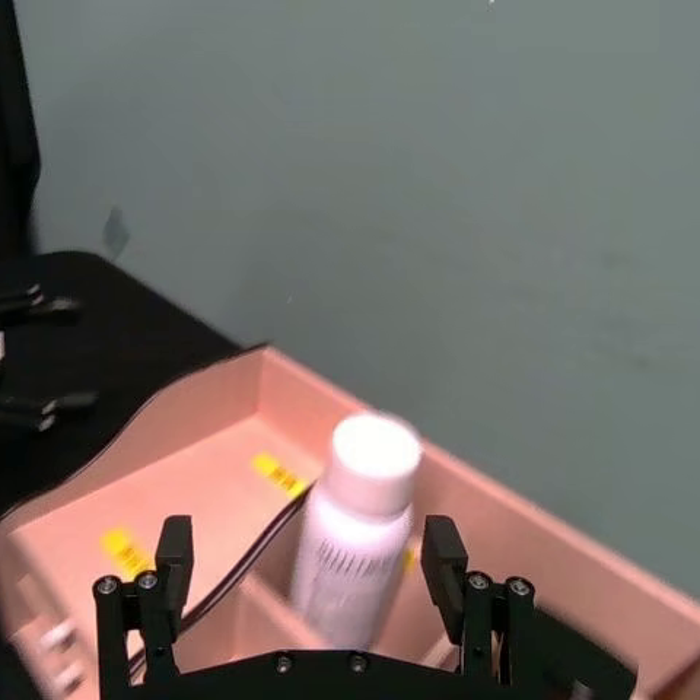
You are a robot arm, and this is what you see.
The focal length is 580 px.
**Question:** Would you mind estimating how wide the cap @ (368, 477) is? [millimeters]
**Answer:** 31 mm

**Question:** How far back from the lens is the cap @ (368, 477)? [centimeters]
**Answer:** 20.7 cm

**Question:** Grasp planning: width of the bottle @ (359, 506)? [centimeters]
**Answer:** 4.1 cm

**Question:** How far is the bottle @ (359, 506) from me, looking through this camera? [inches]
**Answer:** 8.4 in

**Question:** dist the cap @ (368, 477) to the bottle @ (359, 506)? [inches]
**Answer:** 0.6 in

